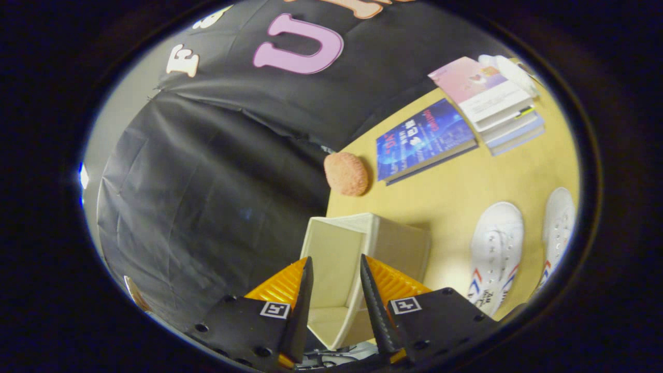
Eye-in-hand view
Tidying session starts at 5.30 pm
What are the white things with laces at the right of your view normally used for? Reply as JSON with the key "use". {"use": "wearing on the feet"}
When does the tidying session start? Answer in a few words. At 5.30 pm
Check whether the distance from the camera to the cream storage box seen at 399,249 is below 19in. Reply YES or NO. YES
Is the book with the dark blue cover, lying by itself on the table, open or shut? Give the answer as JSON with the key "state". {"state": "shut"}
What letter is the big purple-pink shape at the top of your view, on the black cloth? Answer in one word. U
